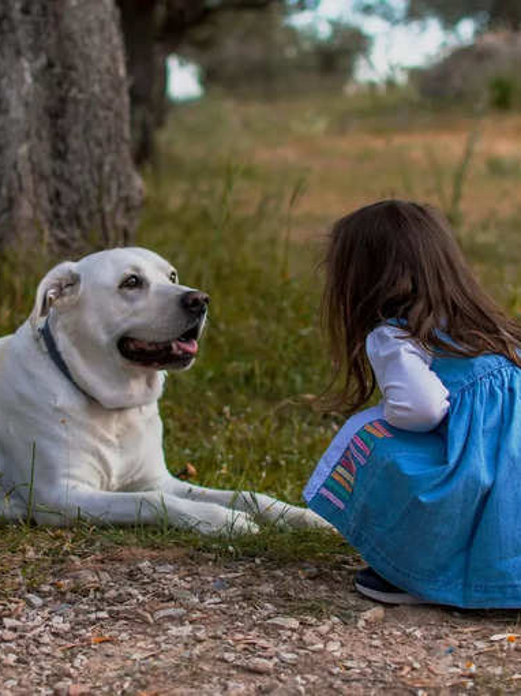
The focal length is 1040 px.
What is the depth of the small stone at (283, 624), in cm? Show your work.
Opposite edges: (266, 621), (300, 625)
True span ≈ 9.7 cm
Span in pixels = √((300 - 266)² + (625 - 621)²) = 34 px
Distance from the camera = focal length × true span / span in pixels = 1040 × 9.7 / 34 = 296.7 cm
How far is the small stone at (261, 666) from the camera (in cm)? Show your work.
Opposite edges: (244, 663), (274, 668)
True span ≈ 7.6 cm
Span in pixels = √((274 - 244)² + (668 - 663)²) = 30 px
Distance from the camera = focal length × true span / span in pixels = 1040 × 7.6 / 30 = 263.5 cm
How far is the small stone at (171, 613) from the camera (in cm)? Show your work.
Opposite edges: (153, 615), (186, 612)
True span ≈ 9.4 cm
Span in pixels = √((186 - 153)² + (615 - 612)²) = 33 px
Distance from the camera = focal length × true span / span in pixels = 1040 × 9.4 / 33 = 296.2 cm
